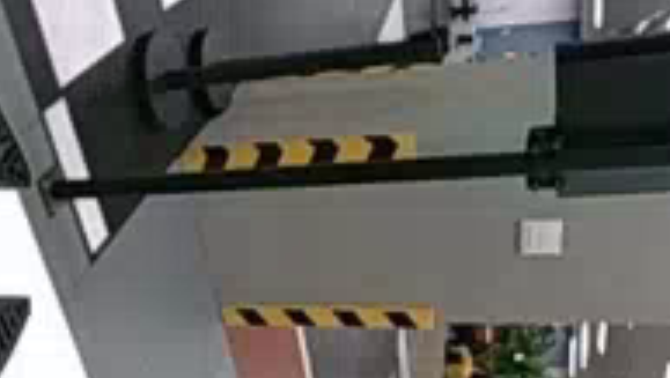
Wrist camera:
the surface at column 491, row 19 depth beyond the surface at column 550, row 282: 31.1 ft
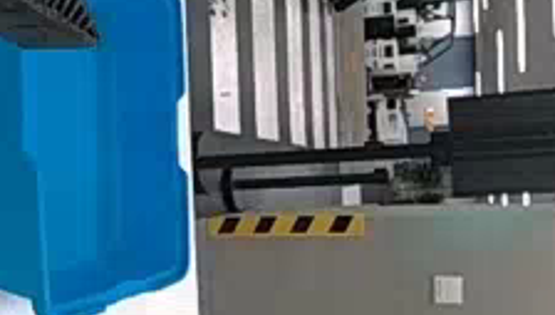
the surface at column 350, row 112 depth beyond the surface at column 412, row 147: 19.6 ft
